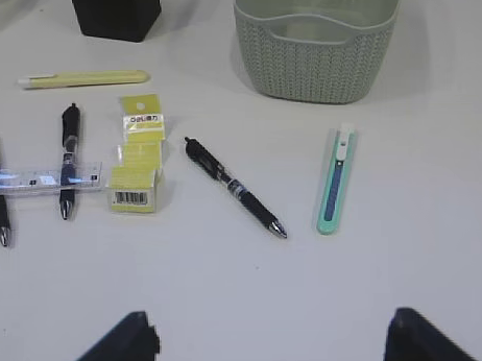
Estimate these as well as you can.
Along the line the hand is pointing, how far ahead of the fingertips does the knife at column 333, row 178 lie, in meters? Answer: About 0.316 meters.
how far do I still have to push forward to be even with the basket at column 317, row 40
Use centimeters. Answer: About 37.4 centimeters.
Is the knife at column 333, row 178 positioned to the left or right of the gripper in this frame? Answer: Right.
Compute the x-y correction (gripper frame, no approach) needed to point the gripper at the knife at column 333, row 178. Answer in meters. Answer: 0.063 meters right, 0.080 meters down.
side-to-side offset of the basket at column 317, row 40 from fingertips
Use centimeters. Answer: 5.2 centimeters right.
